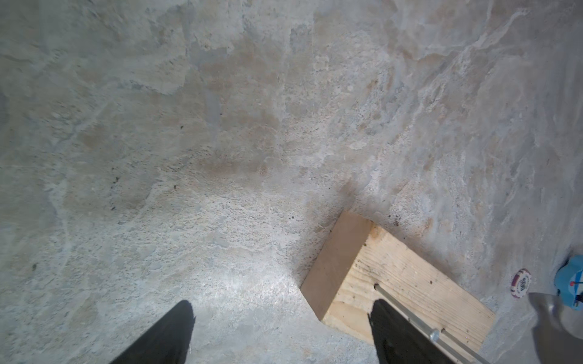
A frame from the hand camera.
The side of the gripper that the poker chip at column 521, row 282 is on is the right.
Right now, the wood block at column 363, row 257 is three inches from the gripper tips.
The axial distance from the jaws to the poker chip at column 521, row 282 is five inches.
